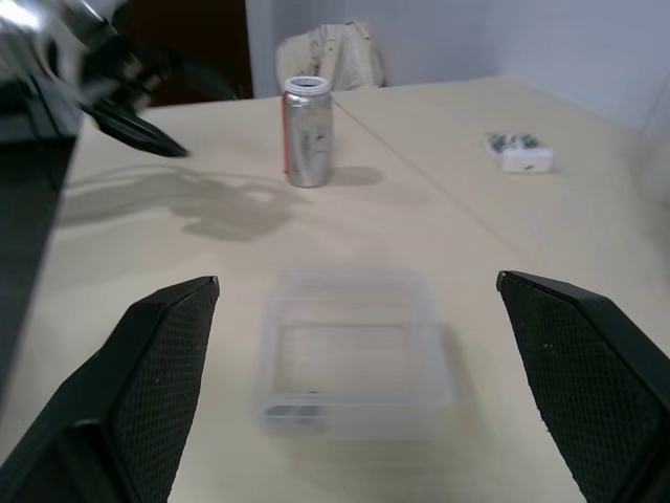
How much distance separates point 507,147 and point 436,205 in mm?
148

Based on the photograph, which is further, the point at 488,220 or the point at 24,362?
the point at 488,220

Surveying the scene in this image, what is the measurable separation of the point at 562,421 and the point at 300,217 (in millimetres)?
355

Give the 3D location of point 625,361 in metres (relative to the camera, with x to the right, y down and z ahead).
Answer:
(0.045, 0.016, 0.061)

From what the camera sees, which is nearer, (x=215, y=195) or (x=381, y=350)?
(x=381, y=350)

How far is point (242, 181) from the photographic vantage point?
471 mm

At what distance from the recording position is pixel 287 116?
428mm

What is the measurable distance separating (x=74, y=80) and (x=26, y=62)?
42 mm

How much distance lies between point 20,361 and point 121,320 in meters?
0.28

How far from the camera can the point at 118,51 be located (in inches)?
11.59

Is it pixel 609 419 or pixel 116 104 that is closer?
pixel 609 419

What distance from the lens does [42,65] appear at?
0.952 ft

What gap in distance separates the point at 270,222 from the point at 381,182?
145mm

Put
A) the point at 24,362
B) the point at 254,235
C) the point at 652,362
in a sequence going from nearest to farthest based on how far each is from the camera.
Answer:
the point at 652,362
the point at 24,362
the point at 254,235

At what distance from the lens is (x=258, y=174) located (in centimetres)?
48.6

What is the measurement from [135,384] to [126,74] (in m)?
0.31

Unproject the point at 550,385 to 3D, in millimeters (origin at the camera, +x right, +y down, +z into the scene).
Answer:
(43, 26, 79)

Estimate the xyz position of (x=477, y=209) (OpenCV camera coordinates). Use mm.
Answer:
(157, -45, 436)

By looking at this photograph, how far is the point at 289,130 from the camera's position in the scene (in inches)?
17.07

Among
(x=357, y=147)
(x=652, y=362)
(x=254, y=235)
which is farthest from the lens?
(x=357, y=147)

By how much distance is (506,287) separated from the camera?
99 mm

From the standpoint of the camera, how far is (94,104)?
30.0cm

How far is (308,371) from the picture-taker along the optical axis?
270 millimetres
